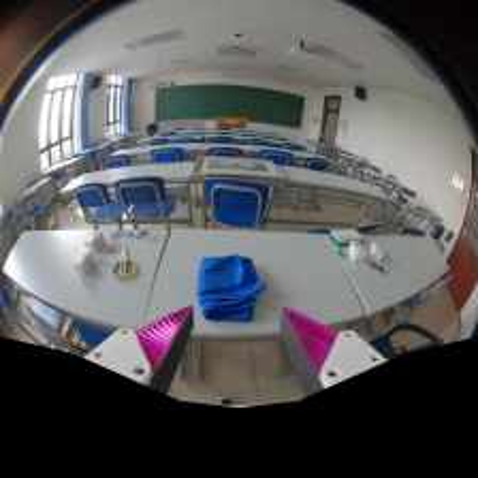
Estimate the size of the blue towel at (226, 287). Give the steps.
Real size: about 15.0 cm
Edge pixels: (199, 285), (261, 290)
Size in the image = sqrt((261 - 199)^2 + (290 - 285)^2) = 62 px
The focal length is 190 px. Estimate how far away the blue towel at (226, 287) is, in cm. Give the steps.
Depth = focal length * real size / size in the image = 190 * 15.0 / 62 = 46.0 cm
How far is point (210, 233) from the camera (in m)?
0.666
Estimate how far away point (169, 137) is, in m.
2.472
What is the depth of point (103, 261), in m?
0.496
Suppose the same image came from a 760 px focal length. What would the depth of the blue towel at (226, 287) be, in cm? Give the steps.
Depth = focal length * real size / size in the image = 760 * 15.0 / 62 = 183.9 cm
